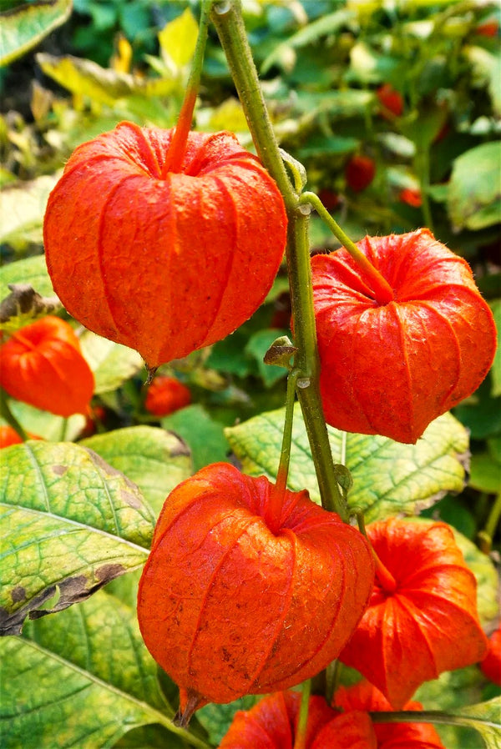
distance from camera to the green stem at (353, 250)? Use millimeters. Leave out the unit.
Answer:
249
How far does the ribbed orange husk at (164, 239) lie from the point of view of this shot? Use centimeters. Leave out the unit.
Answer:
20.9
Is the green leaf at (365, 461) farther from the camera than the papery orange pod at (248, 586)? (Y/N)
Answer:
Y
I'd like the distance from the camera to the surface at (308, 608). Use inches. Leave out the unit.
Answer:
9.1
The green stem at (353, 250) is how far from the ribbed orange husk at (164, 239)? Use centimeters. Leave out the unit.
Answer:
5.5
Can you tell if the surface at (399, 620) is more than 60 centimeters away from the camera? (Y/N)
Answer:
N
